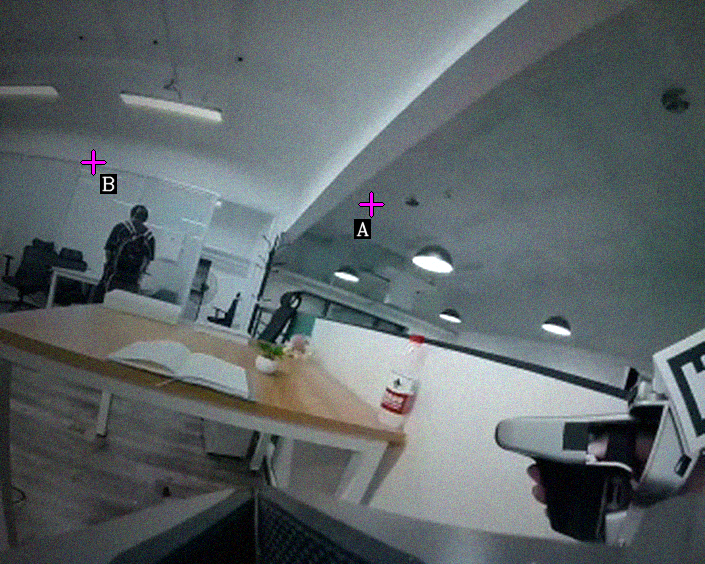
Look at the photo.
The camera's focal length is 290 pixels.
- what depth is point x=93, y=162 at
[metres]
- 3.03 metres
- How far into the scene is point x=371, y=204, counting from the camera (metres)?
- 4.57 metres
